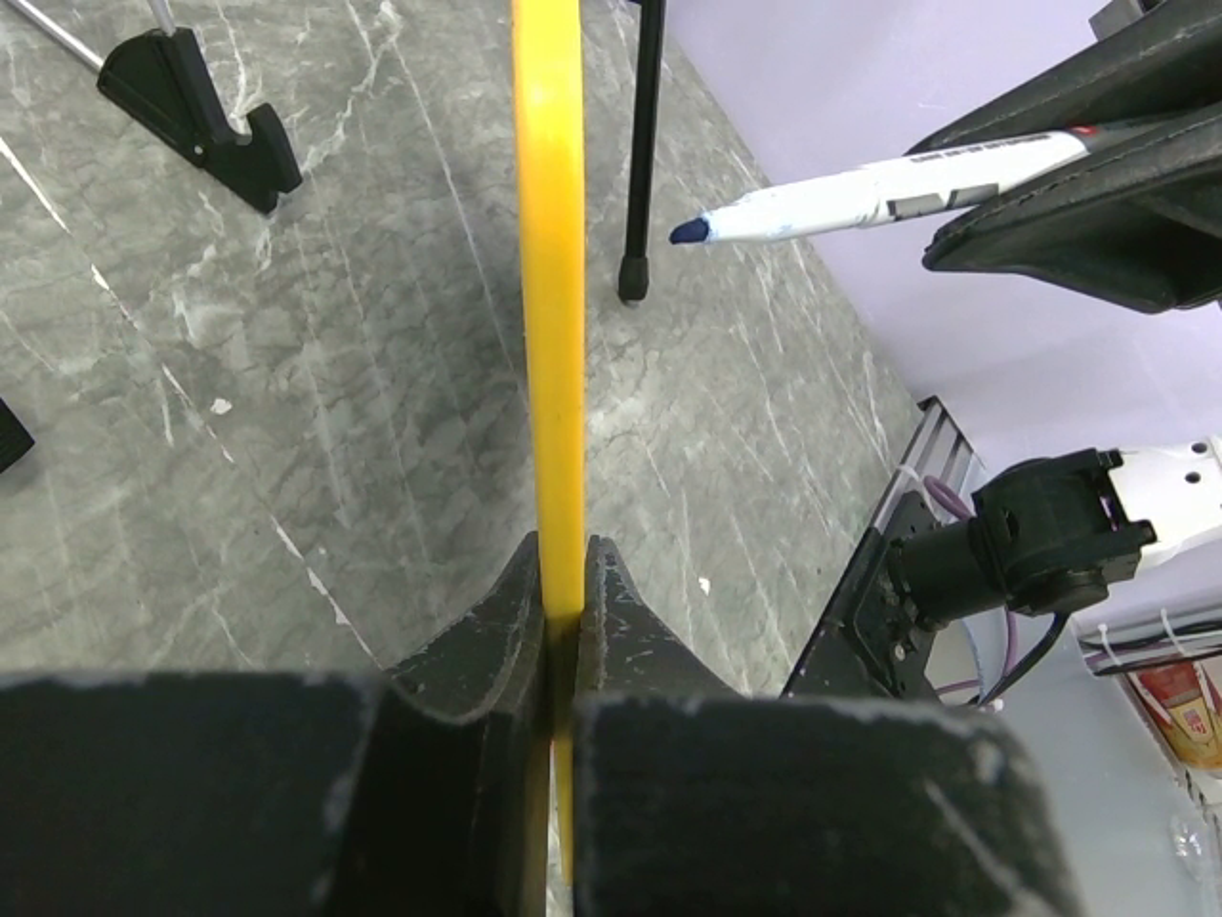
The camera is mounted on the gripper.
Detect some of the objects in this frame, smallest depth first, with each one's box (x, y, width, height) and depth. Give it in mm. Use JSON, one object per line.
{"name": "black plastic bracket", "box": [97, 29, 205, 185], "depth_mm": 271}
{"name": "black tripod", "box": [617, 0, 49, 304], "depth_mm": 443}

